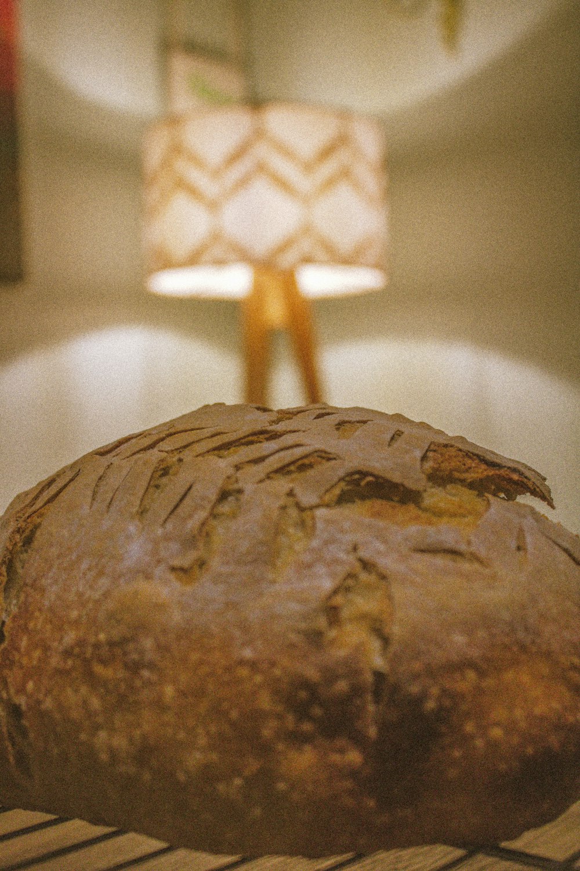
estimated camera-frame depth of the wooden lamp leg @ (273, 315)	1.72 m.
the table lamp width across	0.31 m.
